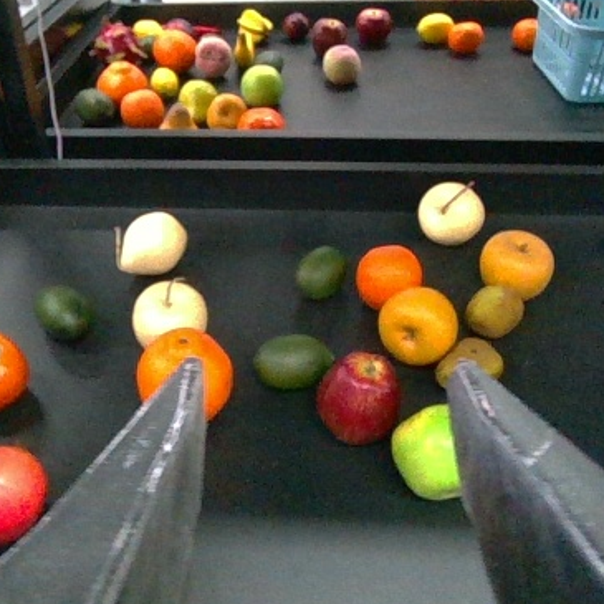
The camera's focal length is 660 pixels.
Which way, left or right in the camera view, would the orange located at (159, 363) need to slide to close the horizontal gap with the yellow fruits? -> right
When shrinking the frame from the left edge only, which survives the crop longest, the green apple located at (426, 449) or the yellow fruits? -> the yellow fruits
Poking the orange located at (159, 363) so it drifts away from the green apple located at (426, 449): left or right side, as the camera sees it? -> right
